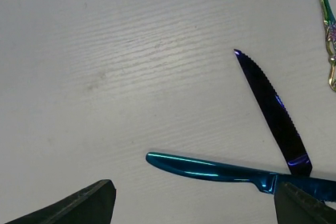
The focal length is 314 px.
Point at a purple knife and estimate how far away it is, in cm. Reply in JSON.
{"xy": [273, 111], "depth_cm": 26.0}
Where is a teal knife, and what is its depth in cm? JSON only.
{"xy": [209, 169], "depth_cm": 26.9}
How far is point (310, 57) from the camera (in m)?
0.25
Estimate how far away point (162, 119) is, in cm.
26.9
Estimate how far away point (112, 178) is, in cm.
27.8
